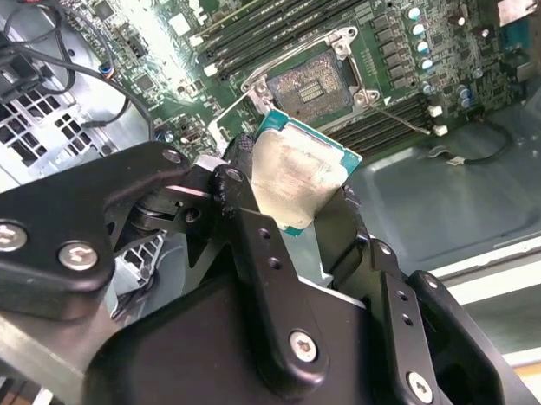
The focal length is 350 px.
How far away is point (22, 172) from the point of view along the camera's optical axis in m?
0.251

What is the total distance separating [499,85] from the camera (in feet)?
0.940

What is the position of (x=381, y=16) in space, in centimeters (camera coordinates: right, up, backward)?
(8.3, 13.9, -25.4)

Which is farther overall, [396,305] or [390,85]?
[390,85]

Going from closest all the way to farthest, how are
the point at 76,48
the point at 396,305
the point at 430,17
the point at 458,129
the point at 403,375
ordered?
the point at 403,375
the point at 396,305
the point at 430,17
the point at 76,48
the point at 458,129

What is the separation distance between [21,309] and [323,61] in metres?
0.269

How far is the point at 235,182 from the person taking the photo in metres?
0.110

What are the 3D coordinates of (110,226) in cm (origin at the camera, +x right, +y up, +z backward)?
(-4.0, -0.6, -8.5)

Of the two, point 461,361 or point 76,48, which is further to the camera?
point 76,48

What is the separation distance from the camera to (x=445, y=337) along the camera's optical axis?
0.099m

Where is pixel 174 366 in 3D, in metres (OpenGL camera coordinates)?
(-0.015, -0.026, -0.055)

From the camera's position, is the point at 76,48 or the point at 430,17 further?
the point at 76,48

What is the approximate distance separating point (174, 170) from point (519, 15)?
0.263 metres

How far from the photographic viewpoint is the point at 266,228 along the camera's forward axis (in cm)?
9.0

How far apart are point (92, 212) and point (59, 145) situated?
0.873 feet

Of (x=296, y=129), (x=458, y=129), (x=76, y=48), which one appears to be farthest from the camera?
(x=458, y=129)

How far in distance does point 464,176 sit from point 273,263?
9.60 inches

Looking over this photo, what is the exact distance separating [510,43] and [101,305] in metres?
0.329

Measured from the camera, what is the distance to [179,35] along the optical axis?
0.877 feet

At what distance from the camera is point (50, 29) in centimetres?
27.0

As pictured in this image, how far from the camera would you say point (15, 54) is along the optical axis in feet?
0.751

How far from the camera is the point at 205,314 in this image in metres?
0.066

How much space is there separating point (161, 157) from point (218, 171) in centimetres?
2.0
